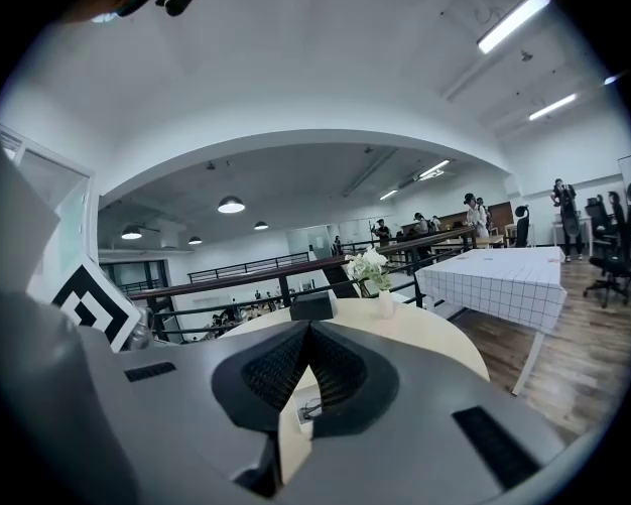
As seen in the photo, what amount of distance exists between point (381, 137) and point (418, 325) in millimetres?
1665

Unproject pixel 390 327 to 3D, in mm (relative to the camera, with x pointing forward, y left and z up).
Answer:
(513, -284, -283)

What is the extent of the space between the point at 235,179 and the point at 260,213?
2.039m

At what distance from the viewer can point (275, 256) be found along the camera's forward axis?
5811mm

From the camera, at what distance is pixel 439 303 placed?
53.57 inches

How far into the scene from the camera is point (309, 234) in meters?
6.117

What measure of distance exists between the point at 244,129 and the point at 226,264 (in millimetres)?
5494

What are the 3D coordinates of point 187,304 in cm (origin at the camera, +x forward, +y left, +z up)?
(519.2, 542.5, -227.1)

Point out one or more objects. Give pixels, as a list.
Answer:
- glasses (308, 407)

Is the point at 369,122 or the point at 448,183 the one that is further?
the point at 448,183

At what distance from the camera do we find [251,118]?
979mm

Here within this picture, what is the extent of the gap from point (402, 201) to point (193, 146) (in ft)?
22.080

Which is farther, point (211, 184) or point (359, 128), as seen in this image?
point (211, 184)

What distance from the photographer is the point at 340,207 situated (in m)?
6.021

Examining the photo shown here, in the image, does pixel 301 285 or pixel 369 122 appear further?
pixel 301 285

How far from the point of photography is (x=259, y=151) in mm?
2743

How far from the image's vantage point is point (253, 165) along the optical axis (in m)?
3.166

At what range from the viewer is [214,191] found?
12.186ft
